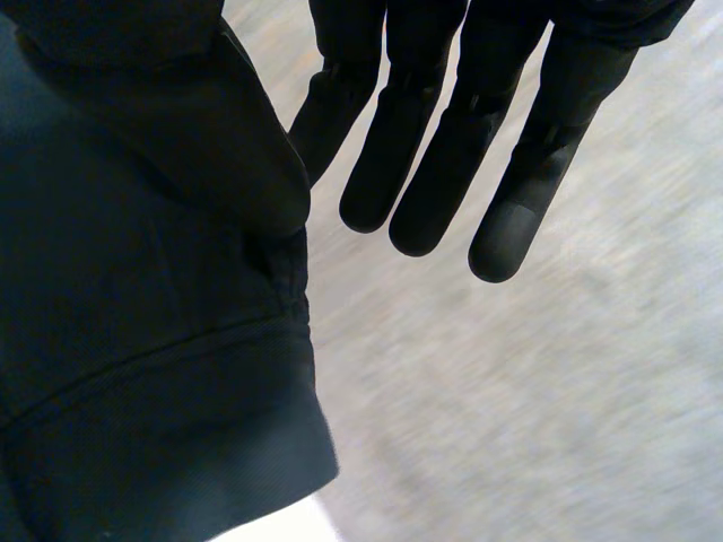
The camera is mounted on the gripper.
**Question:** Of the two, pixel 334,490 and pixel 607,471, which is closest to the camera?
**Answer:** pixel 607,471

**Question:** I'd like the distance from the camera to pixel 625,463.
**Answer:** about 61.3 cm

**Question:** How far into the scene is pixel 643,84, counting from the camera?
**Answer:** about 64.9 cm

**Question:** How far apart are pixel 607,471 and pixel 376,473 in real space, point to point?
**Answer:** about 33.7 cm

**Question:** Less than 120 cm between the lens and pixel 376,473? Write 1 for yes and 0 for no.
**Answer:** 1

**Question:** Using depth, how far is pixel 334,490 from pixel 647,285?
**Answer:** about 57.6 cm

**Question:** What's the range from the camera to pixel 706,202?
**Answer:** about 61.3 cm

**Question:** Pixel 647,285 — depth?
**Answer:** about 62.5 cm

